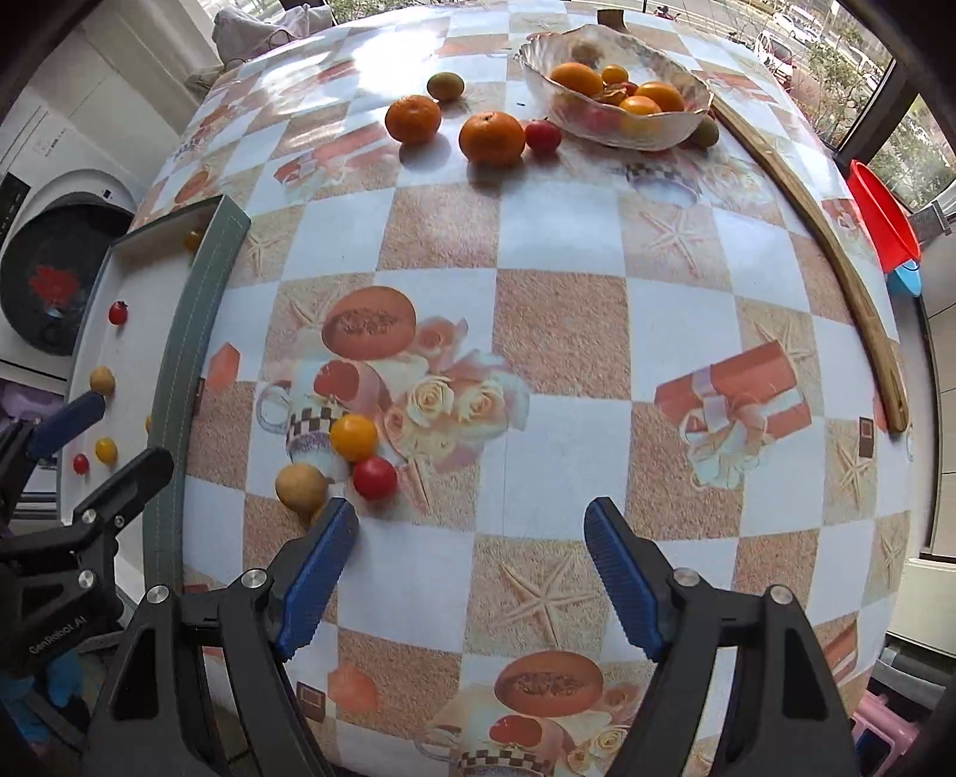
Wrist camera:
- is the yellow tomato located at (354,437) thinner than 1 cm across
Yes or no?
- no
